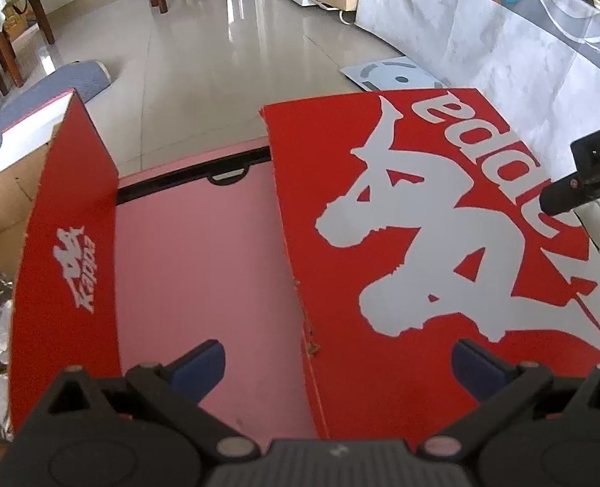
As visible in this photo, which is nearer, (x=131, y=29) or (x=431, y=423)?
(x=431, y=423)

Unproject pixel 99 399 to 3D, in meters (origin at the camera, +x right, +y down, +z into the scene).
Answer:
(-0.050, 0.037, 0.069)

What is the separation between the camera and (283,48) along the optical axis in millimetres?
1078

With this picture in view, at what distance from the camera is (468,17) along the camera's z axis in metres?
0.67

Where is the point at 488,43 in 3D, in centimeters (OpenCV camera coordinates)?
(43.4, -49.0, 65.0)

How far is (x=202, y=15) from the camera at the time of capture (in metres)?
1.43

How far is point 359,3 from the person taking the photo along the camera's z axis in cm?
106.0

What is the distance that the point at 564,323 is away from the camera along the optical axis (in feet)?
0.58

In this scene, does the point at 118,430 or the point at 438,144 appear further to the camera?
the point at 438,144

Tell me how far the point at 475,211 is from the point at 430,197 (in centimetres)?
3.6

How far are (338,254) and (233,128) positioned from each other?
2.239ft

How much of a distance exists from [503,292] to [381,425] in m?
0.12

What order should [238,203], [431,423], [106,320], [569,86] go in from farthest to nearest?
[569,86] → [238,203] → [106,320] → [431,423]

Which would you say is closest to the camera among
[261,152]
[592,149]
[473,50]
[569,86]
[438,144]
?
[592,149]

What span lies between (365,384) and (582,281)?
0.577 feet

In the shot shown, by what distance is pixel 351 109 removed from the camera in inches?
12.36

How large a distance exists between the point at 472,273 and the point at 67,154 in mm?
317

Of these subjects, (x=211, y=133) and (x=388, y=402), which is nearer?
(x=388, y=402)

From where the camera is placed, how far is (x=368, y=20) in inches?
42.07

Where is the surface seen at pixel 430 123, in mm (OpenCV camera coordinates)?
(119, -113, 296)

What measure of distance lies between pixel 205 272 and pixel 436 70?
926 millimetres

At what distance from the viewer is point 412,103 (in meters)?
0.32

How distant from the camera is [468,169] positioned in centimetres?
26.0
